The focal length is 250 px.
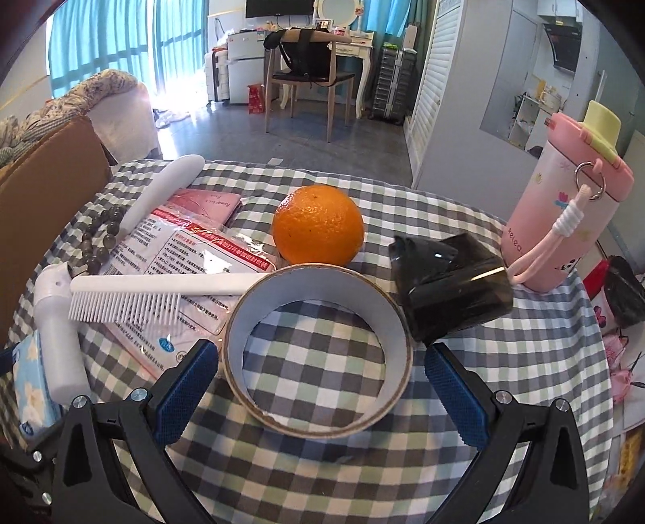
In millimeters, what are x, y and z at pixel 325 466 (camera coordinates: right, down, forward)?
(1, 88, 87)

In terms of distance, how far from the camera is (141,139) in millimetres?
1048

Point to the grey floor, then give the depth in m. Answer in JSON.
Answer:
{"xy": [249, 133], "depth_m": 1.467}

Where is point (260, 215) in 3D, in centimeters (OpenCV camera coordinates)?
(-4.6, -4.2, 18.1)

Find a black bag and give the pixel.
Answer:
(304, 55)

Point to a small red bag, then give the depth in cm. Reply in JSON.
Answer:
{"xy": [256, 99], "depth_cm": 171.5}

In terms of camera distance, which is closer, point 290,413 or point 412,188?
point 290,413

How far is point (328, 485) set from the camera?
8.1cm

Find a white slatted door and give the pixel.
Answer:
[437,76]

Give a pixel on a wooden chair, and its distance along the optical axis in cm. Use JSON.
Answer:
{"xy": [311, 81], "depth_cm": 110.3}

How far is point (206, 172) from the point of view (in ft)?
0.684

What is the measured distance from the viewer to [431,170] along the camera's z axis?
3.340ft

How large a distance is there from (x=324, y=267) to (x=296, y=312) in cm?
3.3

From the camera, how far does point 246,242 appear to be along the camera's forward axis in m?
0.161

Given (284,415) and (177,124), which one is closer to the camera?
(284,415)

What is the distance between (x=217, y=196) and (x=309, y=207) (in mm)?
98

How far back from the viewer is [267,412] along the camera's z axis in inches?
3.99

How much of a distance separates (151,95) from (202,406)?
364.1cm

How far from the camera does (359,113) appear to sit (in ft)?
5.907

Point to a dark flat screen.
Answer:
[279, 7]

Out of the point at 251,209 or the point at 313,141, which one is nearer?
the point at 251,209

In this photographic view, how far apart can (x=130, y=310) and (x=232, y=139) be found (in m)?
1.643

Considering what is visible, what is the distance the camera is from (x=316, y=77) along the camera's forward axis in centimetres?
108.3
